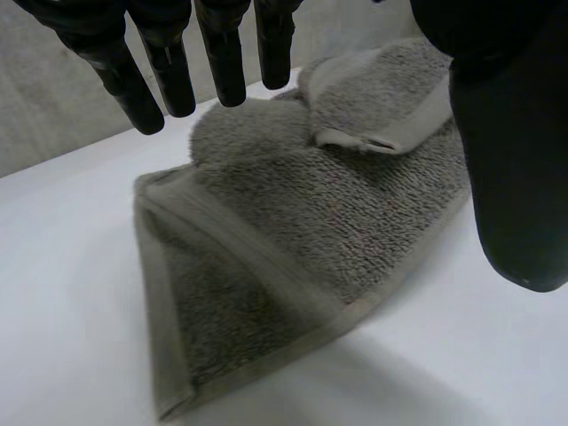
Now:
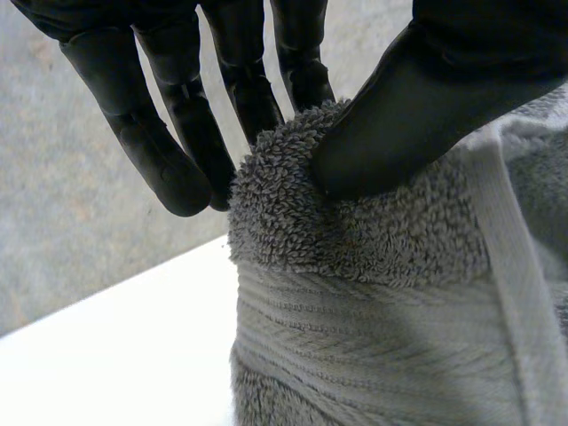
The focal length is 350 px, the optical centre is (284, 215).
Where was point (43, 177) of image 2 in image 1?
out of view
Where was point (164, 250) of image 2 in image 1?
out of view
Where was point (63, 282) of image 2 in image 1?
out of view
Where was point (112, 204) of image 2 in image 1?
out of view
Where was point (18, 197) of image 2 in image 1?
out of view
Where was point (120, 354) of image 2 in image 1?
out of view
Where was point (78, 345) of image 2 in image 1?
out of view
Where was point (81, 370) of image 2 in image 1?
out of view
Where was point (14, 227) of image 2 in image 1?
out of view
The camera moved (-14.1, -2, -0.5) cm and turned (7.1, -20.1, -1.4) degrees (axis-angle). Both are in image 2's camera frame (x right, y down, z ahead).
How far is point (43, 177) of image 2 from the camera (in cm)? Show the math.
Match in image 1: out of view, so can't triangulate
Depth ≈ 57.2 cm
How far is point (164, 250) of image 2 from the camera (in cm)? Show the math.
Match in image 1: out of view, so can't triangulate
Depth ≈ 66.6 cm
